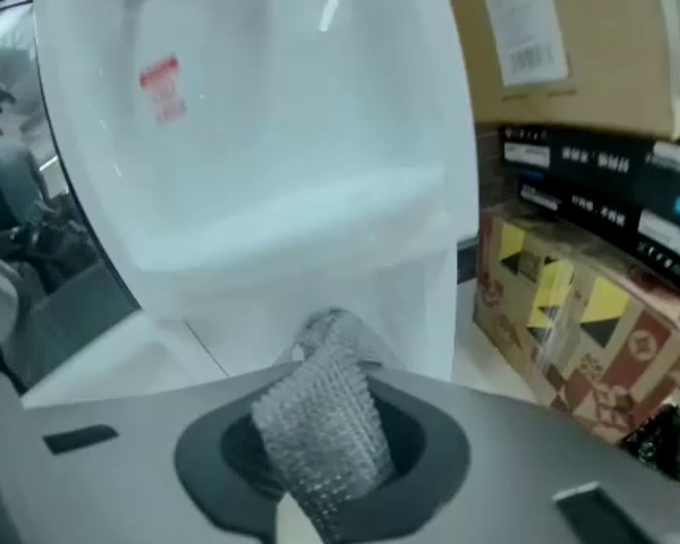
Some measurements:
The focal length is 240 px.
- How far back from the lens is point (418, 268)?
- 0.248 m
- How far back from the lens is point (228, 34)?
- 0.110 m
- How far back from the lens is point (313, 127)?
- 0.156 m
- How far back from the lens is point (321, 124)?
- 0.156 m
